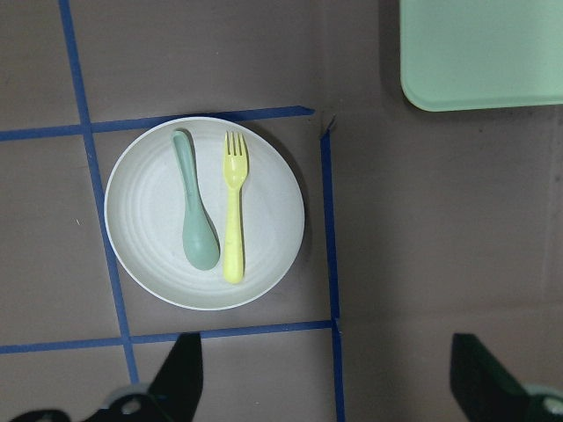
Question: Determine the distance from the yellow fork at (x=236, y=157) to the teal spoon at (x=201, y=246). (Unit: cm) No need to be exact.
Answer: 10 centimetres

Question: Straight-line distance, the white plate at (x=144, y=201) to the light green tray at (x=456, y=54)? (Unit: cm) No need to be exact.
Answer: 35 centimetres

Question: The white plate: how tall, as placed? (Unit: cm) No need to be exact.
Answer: 2 centimetres

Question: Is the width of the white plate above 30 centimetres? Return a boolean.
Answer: False

